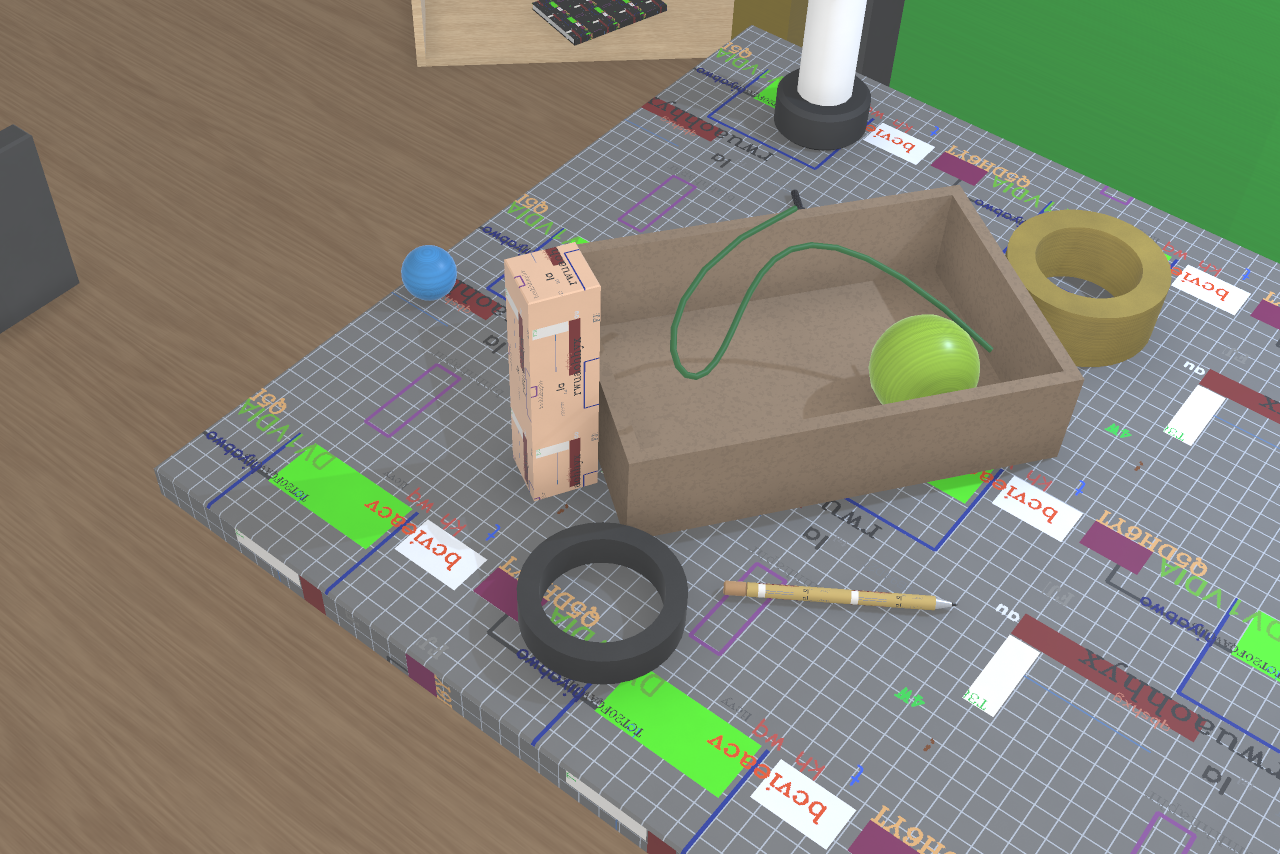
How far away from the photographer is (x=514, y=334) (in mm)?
912

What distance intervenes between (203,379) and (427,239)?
1.447ft

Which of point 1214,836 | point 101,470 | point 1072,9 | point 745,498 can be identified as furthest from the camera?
point 101,470

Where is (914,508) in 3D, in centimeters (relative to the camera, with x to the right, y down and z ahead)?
(17.8, 5.3, 99.6)

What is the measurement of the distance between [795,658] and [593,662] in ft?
0.41

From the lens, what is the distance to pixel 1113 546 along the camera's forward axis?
980 mm

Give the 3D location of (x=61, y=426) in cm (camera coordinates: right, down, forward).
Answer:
(-82.6, -0.1, 219.0)

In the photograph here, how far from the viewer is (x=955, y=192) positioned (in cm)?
109.7

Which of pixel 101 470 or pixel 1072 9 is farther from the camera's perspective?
pixel 101 470

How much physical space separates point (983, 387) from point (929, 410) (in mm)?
41

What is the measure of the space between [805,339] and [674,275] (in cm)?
10.5

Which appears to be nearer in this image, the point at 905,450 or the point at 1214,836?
the point at 1214,836

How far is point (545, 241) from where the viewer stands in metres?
1.16

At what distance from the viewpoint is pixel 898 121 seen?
1.28 m

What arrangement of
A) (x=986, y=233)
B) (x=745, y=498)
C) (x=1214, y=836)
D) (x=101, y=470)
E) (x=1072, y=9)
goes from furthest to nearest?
(x=101, y=470), (x=1072, y=9), (x=986, y=233), (x=745, y=498), (x=1214, y=836)

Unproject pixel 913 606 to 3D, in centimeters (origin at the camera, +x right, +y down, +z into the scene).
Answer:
(16.7, 11.0, 93.7)

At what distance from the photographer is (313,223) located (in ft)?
8.21

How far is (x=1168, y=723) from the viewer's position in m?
0.89

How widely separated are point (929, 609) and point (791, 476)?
0.12 metres

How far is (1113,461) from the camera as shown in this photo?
3.376ft

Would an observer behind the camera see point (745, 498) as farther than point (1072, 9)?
No

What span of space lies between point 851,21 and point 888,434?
0.38 metres

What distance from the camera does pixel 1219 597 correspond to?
3.135 ft
